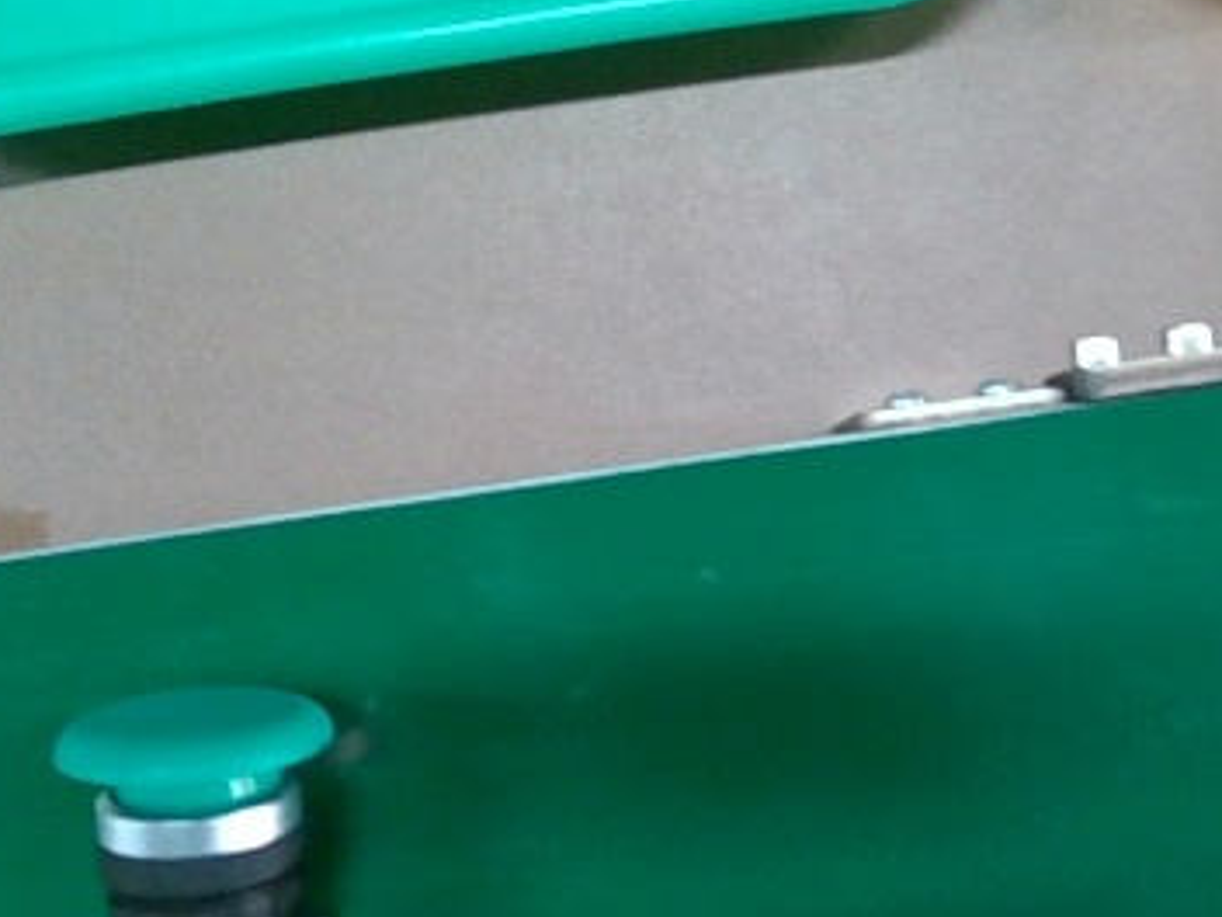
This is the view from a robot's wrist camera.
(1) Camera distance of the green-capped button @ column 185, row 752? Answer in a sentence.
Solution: The depth of the green-capped button @ column 185, row 752 is 20.2 cm.
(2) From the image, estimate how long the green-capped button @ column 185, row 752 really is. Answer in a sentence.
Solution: Taking its longest dimension, the green-capped button @ column 185, row 752 measures about 4.1 cm.
